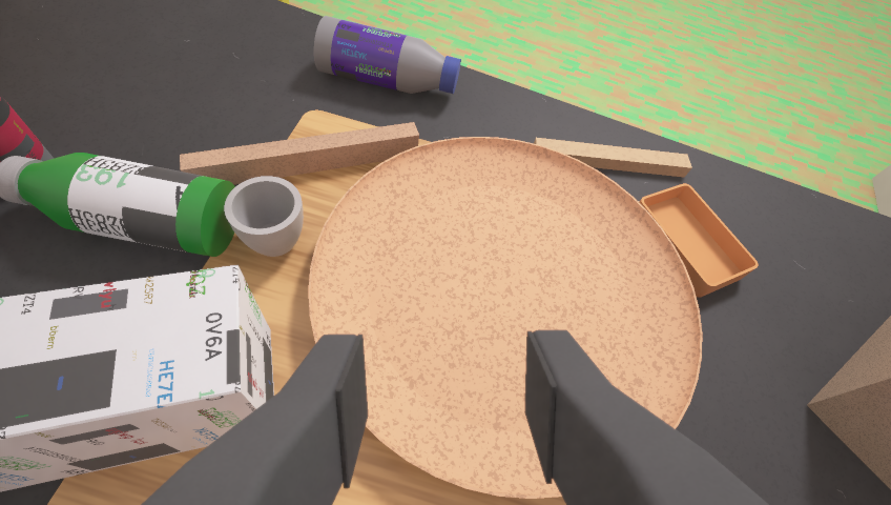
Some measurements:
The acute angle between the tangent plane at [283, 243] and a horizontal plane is 80°.
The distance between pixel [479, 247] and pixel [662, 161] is 8 inches.
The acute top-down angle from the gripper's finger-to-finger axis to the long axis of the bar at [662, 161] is 2°.
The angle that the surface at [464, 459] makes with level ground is 22°.
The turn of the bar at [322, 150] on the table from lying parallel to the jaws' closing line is 17°.
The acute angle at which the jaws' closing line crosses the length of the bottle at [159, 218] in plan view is 10°.
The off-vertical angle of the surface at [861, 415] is 0°.
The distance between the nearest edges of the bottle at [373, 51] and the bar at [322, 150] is 2 inches.
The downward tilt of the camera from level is 57°.
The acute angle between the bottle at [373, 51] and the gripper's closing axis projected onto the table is 13°.
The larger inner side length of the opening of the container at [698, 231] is 3 inches.
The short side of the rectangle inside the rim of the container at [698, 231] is 2 inches.
